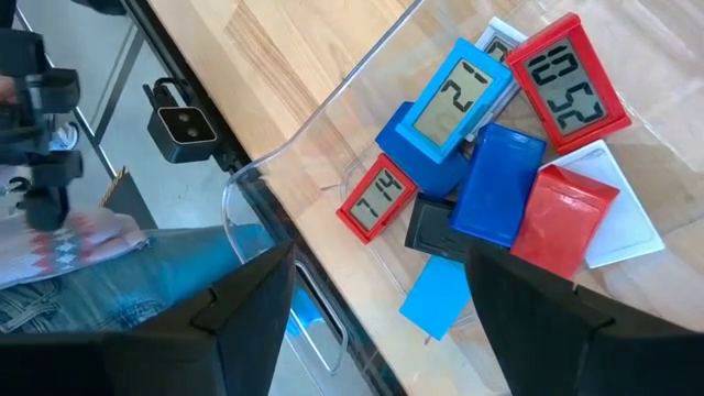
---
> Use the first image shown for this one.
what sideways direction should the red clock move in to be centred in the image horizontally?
left
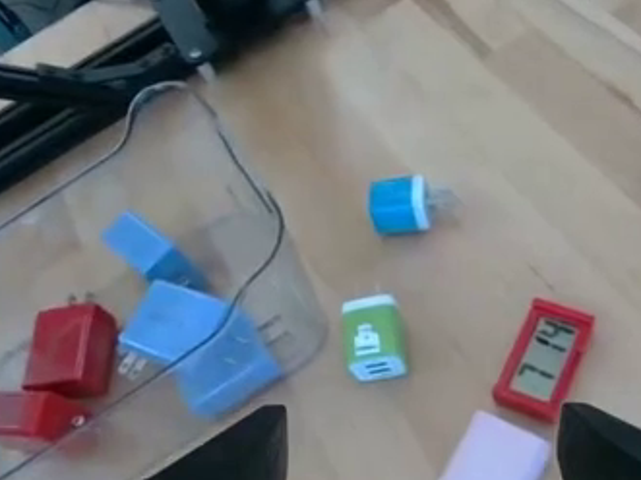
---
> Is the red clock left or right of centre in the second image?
right
